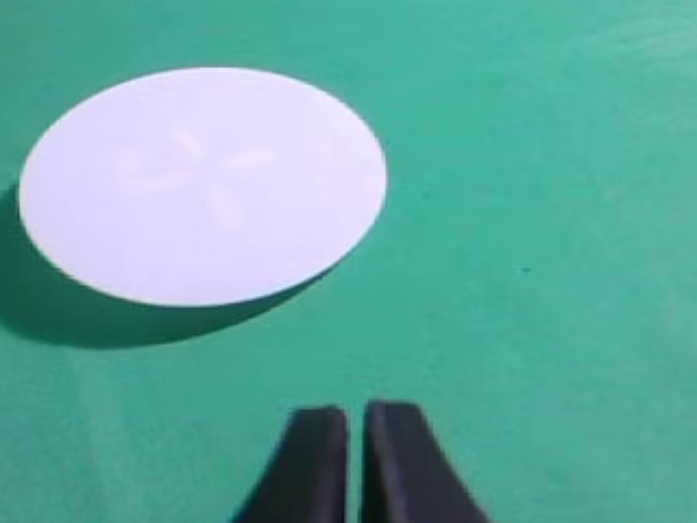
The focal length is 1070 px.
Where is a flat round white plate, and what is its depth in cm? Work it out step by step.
Pixel: (203, 186)
Edge pixels: (18, 187), (386, 187)
Span in pixels = 386 − 18 = 368 px
Actual span ≈ 11.9 cm
Depth = focal length × actual span ÷ span in pixels = 1070 × 11.9 ÷ 368 = 34.6 cm
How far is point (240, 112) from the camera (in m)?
0.374
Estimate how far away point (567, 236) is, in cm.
31.7
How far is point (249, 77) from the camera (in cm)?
38.9
